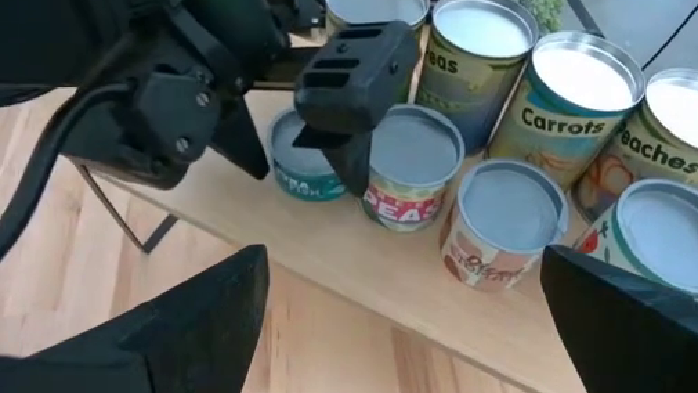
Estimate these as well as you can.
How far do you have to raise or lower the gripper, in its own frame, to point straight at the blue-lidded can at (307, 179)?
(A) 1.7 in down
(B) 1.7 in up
(A)
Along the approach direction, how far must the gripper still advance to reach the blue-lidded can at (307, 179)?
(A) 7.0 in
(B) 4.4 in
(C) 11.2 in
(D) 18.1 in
(A)
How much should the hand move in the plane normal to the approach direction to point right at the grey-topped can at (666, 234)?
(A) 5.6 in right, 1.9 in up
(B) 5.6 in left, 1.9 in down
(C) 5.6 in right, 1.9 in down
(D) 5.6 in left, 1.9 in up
(C)
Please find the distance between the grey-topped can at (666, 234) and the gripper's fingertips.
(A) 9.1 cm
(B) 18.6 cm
(B)
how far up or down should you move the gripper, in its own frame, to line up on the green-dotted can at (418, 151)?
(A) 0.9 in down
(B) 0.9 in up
(A)
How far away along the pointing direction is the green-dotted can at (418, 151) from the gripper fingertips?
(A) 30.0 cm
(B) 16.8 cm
(B)
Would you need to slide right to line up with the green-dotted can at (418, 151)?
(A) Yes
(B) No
(A)
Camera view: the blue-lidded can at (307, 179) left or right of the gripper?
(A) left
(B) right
(A)
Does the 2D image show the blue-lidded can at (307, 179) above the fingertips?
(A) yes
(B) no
(A)
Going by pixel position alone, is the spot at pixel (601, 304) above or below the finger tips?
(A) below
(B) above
(A)
